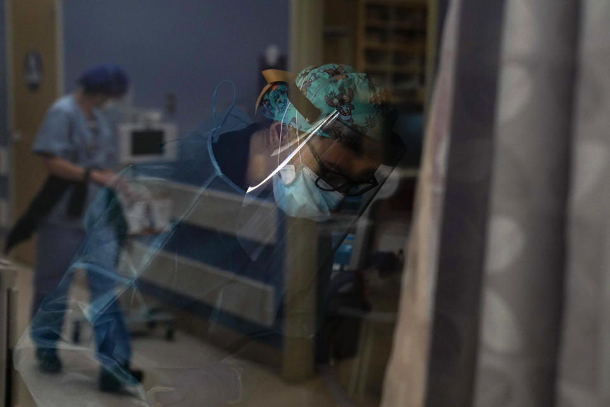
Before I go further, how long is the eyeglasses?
0.15 meters
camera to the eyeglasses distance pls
1.75 meters
